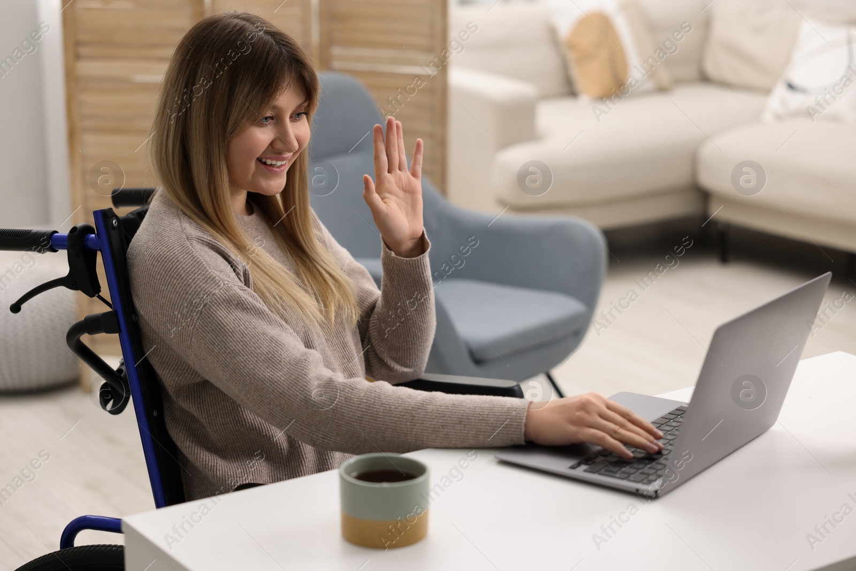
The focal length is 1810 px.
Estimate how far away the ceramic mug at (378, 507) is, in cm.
184.4
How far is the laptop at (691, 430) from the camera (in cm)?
201.2
